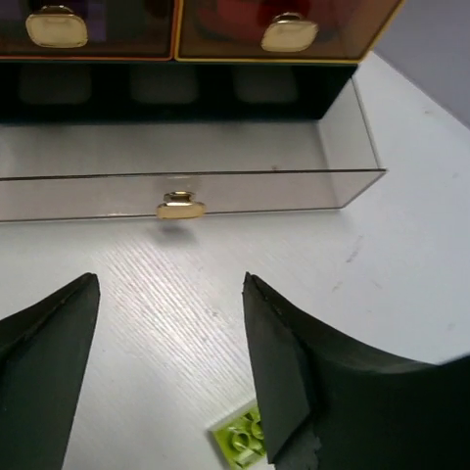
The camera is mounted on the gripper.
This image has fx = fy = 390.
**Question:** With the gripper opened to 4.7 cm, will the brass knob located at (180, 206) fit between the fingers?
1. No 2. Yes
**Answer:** 2

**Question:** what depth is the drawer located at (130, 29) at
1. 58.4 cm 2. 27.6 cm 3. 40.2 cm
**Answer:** 2

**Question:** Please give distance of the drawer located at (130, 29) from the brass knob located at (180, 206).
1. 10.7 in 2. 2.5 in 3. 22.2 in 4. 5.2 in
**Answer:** 4

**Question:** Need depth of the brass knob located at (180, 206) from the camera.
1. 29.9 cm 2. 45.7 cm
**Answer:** 1

